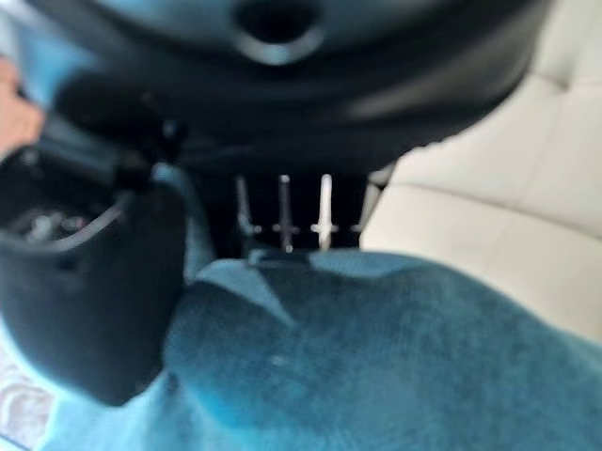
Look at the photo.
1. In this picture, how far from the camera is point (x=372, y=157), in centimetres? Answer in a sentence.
The distance between the lens and point (x=372, y=157) is 7.0 cm.
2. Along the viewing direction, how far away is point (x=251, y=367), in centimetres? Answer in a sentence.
Seen from the camera, point (x=251, y=367) lies at a depth of 6.9 cm.
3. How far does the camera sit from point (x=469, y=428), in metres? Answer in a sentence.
Measured from the camera, point (x=469, y=428) is 0.065 m away.
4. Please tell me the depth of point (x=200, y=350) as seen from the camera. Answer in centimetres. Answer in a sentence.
In this image, the depth of point (x=200, y=350) is roughly 7.0 cm.
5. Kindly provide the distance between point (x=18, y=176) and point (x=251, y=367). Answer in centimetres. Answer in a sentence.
From point (x=18, y=176) to point (x=251, y=367) it is 6.9 cm.
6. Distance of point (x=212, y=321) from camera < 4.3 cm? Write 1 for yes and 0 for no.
0
